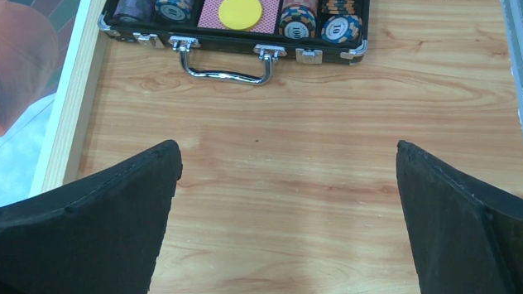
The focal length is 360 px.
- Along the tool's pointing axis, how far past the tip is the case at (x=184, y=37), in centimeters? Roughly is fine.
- The forward distance from the fingertips along the approach axis to the case at (x=184, y=37) is 22 cm.
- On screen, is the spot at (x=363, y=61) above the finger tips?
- Yes.
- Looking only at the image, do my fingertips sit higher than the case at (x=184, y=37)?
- No.
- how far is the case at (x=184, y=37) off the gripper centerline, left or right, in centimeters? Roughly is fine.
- Measured sideways from the fingers, the position of the case at (x=184, y=37) is 12 cm left.
